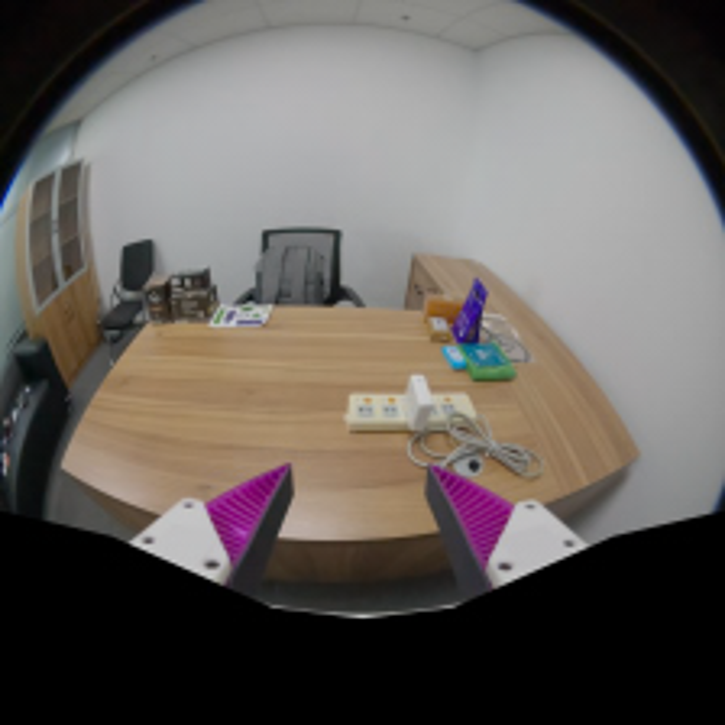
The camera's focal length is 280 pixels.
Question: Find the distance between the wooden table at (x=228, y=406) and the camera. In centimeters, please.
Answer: Around 55.0 cm.

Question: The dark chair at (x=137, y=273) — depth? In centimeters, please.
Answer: Roughly 152.6 cm from the viewpoint.

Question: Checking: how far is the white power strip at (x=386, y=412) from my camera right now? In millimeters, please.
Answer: I'd estimate 545 mm.

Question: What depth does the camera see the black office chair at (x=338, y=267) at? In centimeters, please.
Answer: It's roughly 137.3 cm from the lens.

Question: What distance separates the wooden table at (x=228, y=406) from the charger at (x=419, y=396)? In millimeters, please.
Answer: Around 391 mm, point to point.

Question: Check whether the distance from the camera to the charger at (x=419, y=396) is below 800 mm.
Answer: Yes

